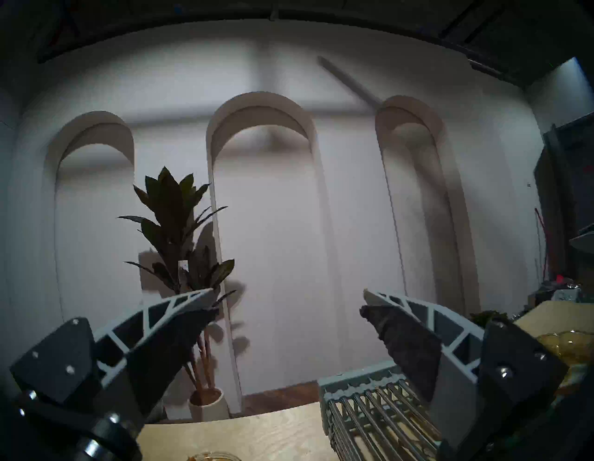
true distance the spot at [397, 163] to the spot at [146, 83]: 7 feet
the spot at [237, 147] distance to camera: 6 feet
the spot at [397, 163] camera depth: 6 feet
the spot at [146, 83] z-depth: 5 feet
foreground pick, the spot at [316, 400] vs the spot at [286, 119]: The spot at [316, 400]
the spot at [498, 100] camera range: 8 feet
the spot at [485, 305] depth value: 6 feet
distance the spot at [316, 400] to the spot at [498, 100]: 13 feet
